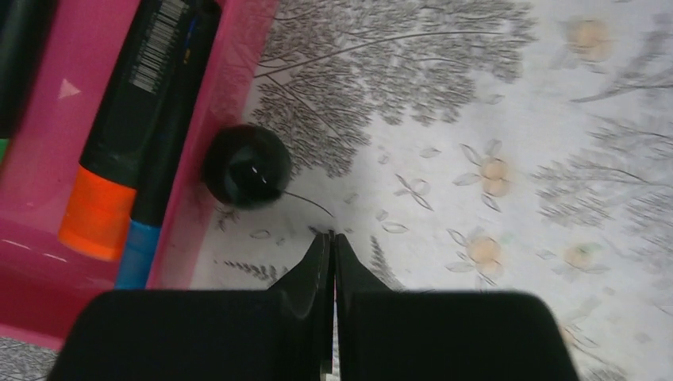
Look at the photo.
Question: Figure out whether the pink drawer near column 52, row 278 lies left or right of the hand.
Answer: left

Question: Find: distance between gripper tips and the marker near column 94, row 225.
Answer: approximately 0.092 meters

